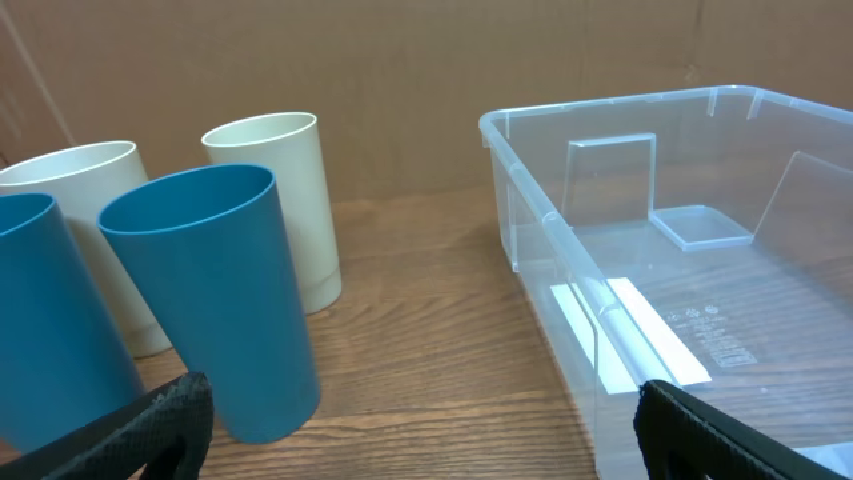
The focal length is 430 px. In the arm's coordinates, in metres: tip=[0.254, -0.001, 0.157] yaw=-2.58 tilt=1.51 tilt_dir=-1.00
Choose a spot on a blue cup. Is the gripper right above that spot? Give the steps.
Blue cup: pixel (191, 227)
Going straight down, the gripper lands: below the picture
Offset right in the picture ≈ -0.111 m
Offset up in the picture ≈ 0.110 m
Picture right, in the arm's axes = (cos(yaw), sin(yaw)) = (cos(-2.58), sin(-2.58)) = (-0.846, -0.533)
Picture up, in the arm's axes = (-sin(yaw), cos(yaw)) = (0.533, -0.846)
Move = offset right × picture right + offset up × picture up = -0.111 × (-0.846, -0.533) + 0.110 × (0.533, -0.846) = (0.153, -0.034) m
Target = tip + move = (0.254, -0.001) + (0.153, -0.034) = (0.407, -0.035) m
Length of the move = √(0.153² + (-0.034)²) = 0.157 m
Lined up (within 0.02 m)? 0.157 ≥ 0.02, so no
